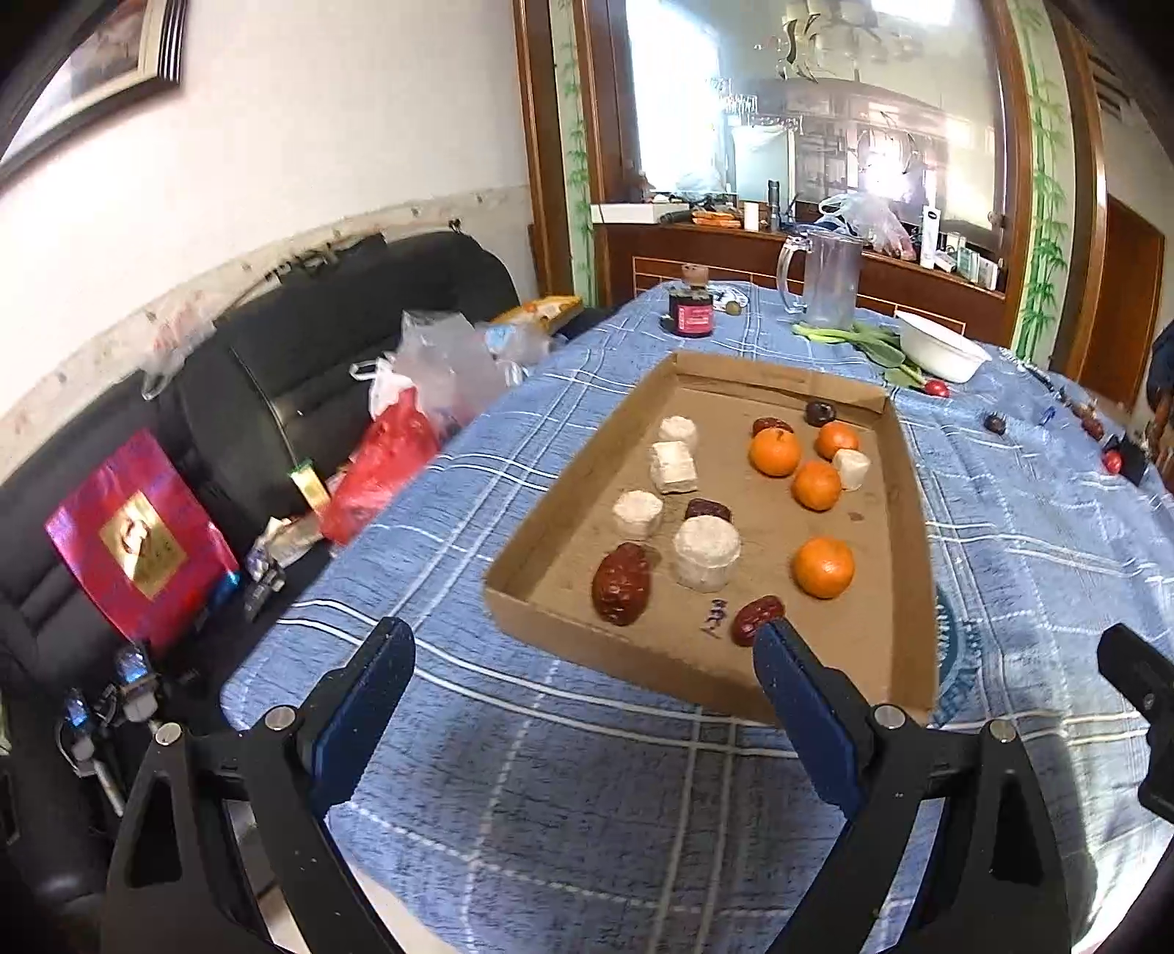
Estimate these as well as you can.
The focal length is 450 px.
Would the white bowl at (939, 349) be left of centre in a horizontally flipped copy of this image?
yes
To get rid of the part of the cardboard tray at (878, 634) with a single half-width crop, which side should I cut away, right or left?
right
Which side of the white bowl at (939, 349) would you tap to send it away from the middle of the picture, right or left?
left
